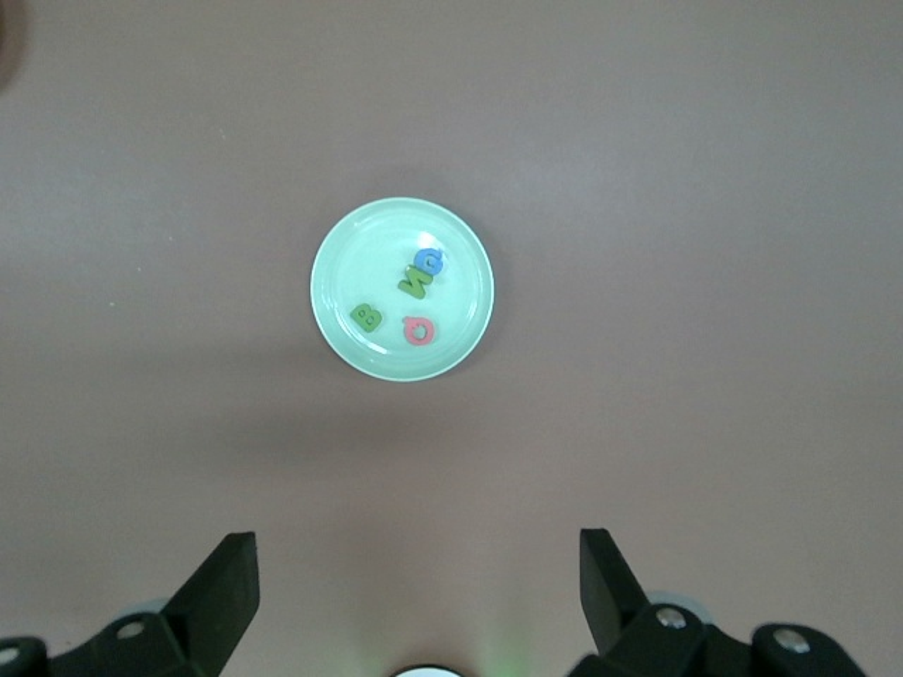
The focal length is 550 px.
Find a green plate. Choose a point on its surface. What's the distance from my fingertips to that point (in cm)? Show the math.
Where the fingertips would meet: at (418, 539), depth ≈ 16.4 cm
Green plate: at (402, 289), depth ≈ 61.2 cm
Forward = object depth − fingertip depth = 61.2 − 16.4 = 44.8 cm
Right of the fingertips ≈ -4.7 cm
Down from the fingertips ≈ -11.7 cm
Distance = √(forward² + right² + down²) = √(44.8² + (-4.7)² + (-11.7)²) = 46.5 cm
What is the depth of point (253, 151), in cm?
59.3
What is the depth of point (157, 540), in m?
0.668
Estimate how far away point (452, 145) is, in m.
0.590
